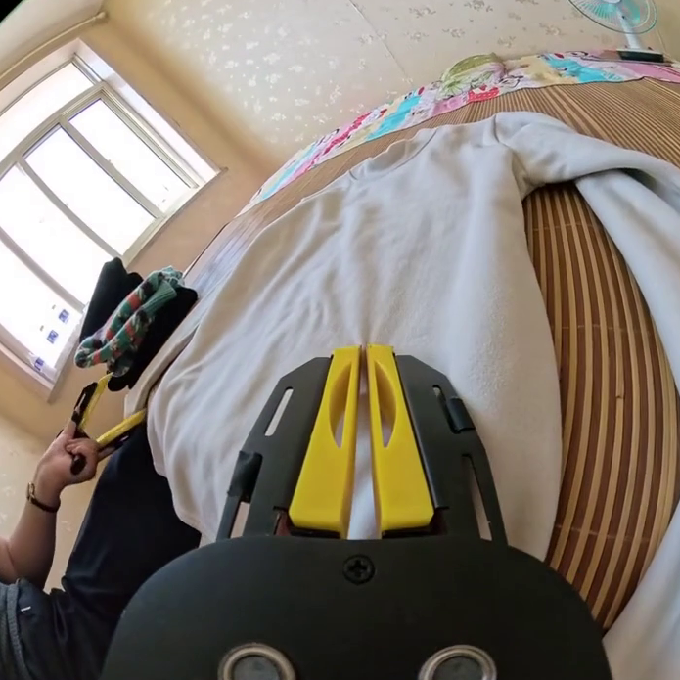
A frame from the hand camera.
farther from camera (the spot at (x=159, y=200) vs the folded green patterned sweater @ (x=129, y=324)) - The spot at (x=159, y=200).
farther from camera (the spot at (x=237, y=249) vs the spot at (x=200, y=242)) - The spot at (x=200, y=242).
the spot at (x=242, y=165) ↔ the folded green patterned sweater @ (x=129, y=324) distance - 2.0 m.
